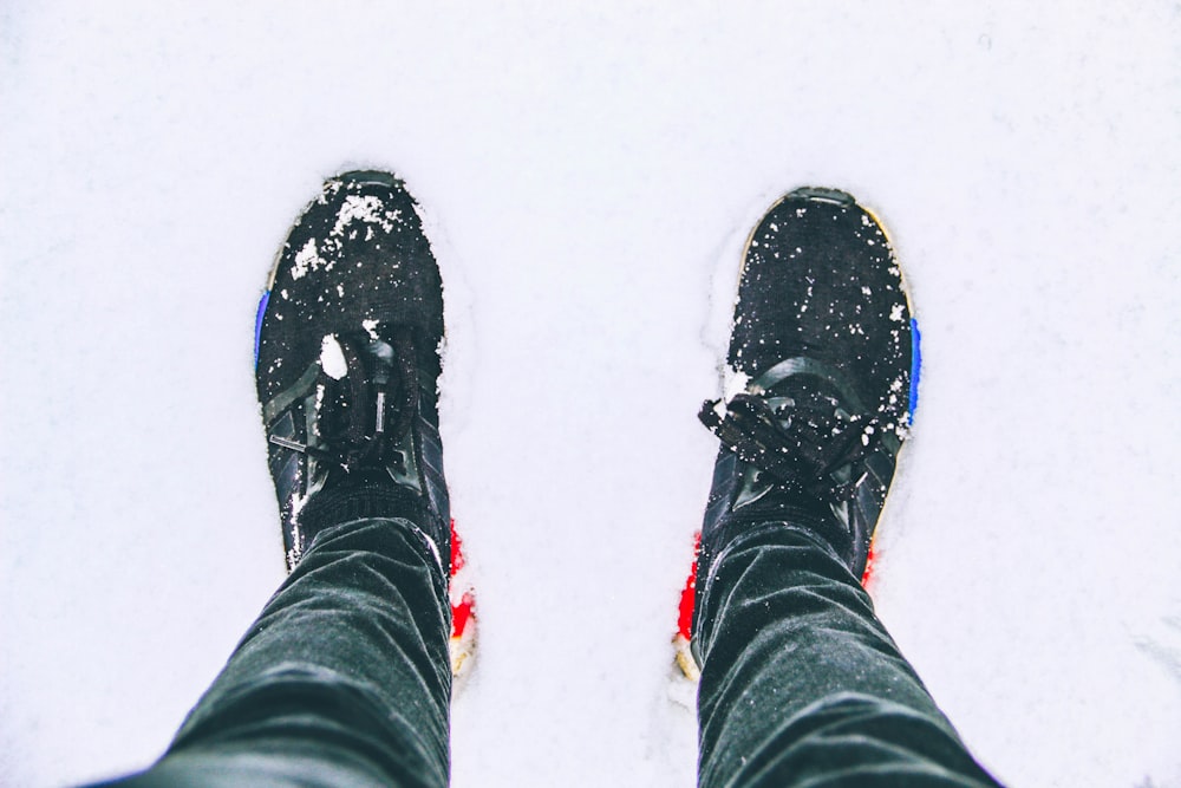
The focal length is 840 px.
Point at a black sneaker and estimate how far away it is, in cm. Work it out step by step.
Pixel: (814, 379)
Opposite edges: (700, 596), (839, 191)
Apparent size = sqrt((839 - 700)**2 + (596 - 191)**2) = 428 px
Real size ~ 25.5 cm
Depth = focal length * real size / apparent size = 840 * 25.5 / 428 = 50.0 cm
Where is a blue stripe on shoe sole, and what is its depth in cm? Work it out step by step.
Pixel: (914, 368)
Opposite edges: (912, 423), (915, 320)
Apparent size = sqrt((915 - 912)**2 + (423 - 320)**2) = 103 px
Real size ~ 6.2 cm
Depth = focal length * real size / apparent size = 840 * 6.2 / 103 = 50.6 cm
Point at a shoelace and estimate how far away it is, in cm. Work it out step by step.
Pixel: (795, 437)
Opposite edges: (698, 414), (866, 454)
Apparent size = sqrt((866 - 698)**2 + (454 - 414)**2) = 173 px
Real size ~ 9.2 cm
Depth = focal length * real size / apparent size = 840 * 9.2 / 173 = 44.7 cm
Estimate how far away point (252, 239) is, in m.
0.52
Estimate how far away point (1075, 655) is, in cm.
50.8
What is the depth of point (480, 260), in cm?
50.8
